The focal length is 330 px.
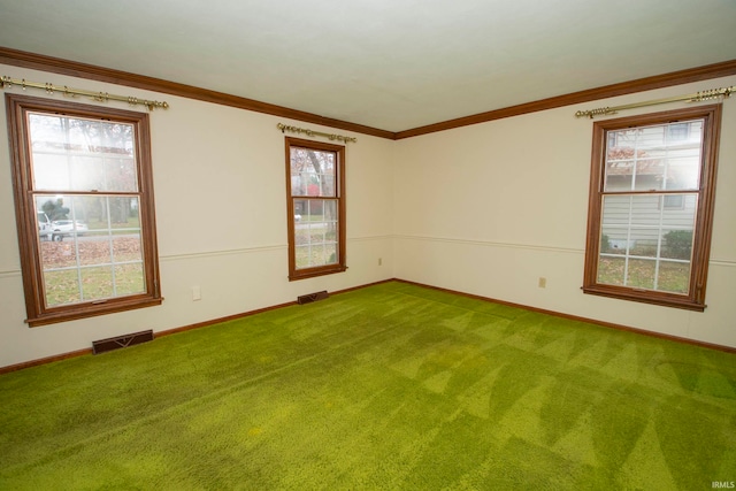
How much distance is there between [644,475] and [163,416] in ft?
8.68

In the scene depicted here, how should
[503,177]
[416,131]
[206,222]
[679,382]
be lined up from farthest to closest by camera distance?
[416,131] > [503,177] > [206,222] > [679,382]

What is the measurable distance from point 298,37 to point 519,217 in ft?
10.4

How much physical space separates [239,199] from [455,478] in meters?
3.31

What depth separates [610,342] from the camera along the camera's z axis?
3.14 m

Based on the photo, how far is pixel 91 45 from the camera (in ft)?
7.99

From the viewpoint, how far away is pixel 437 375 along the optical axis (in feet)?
8.32

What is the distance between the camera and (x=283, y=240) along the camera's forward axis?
419cm

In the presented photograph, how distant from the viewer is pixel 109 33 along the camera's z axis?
228 centimetres

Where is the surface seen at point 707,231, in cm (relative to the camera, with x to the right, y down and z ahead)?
(304, -12, 295)

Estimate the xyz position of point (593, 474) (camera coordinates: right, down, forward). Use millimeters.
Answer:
(1097, 1111, 1604)

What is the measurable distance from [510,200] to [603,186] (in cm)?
97

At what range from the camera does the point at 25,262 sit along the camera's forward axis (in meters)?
2.62

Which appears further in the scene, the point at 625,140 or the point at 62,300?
the point at 625,140

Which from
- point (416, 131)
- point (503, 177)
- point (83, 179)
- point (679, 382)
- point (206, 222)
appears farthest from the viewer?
point (416, 131)

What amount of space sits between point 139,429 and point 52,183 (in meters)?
2.21

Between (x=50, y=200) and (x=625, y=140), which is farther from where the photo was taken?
(x=625, y=140)

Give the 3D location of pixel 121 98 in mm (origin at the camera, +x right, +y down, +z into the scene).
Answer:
(-2162, -1290, 2895)

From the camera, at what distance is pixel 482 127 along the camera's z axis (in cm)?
433

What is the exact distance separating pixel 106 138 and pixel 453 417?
3647 mm

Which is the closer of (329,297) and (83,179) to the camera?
(83,179)

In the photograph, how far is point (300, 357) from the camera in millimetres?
2855

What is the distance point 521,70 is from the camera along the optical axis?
293cm
